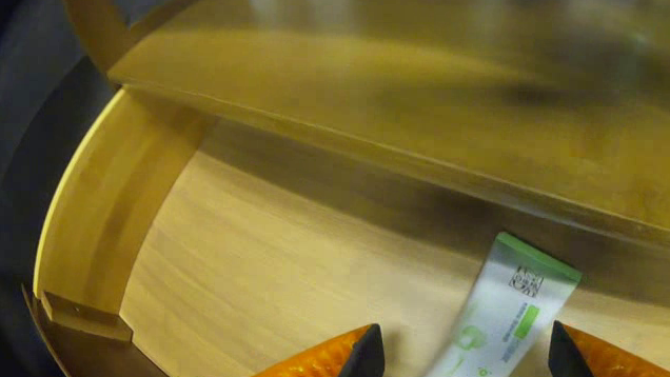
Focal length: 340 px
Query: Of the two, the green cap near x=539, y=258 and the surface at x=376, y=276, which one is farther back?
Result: The surface at x=376, y=276.
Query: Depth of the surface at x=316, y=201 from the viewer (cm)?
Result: 23.9 centimetres.
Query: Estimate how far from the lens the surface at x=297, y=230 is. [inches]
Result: 9.2 inches.
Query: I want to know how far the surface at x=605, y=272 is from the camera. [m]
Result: 0.148 metres.
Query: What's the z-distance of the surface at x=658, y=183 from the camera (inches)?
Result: 2.6 inches.
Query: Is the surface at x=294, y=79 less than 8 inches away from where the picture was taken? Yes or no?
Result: Yes.
